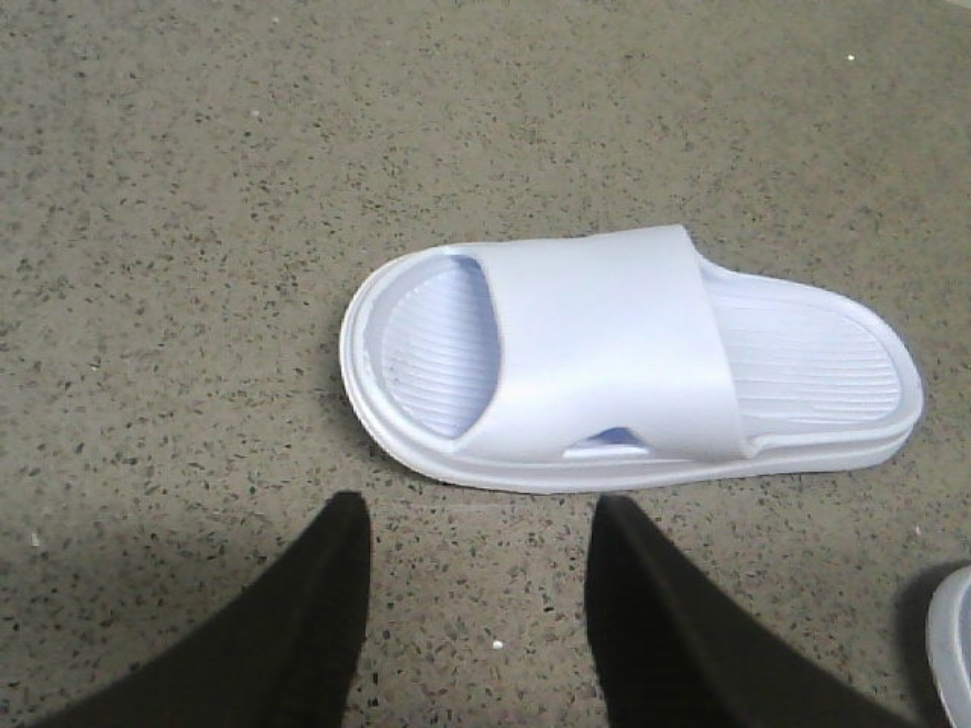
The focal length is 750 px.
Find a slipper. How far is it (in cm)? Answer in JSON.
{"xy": [598, 363], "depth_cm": 24.2}
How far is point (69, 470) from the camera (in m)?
0.223
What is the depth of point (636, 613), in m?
0.091
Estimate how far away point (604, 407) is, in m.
0.238
